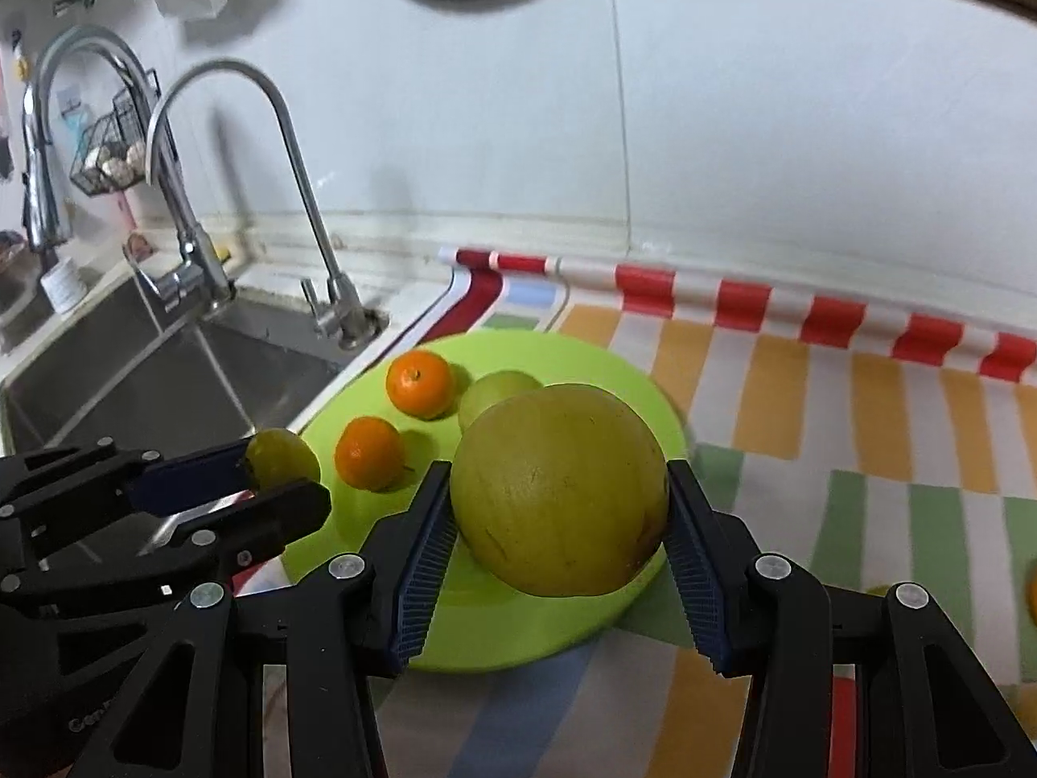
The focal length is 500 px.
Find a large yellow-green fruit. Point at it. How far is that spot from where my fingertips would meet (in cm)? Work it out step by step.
Where the fingertips would meet: at (563, 475), depth: about 12.9 cm
Large yellow-green fruit: at (560, 501), depth: about 9.3 cm
Ahead = object depth - fingertip depth = 9.3 - 12.9 = -3.6 cm
Right of the fingertips: about -0.1 cm
Down from the fingertips: about -0.5 cm
Distance = sqrt(ahead^2 + right^2 + down^2) = sqrt((-3.6)^2 + (-0.1)^2 + (-0.5)^2) = 3.6 cm
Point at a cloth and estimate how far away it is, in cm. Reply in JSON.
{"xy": [914, 469], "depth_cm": 22.1}
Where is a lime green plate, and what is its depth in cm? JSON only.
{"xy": [552, 630], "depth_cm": 17.2}
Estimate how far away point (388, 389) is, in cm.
28.4
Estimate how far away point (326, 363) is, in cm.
39.4
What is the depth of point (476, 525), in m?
0.100
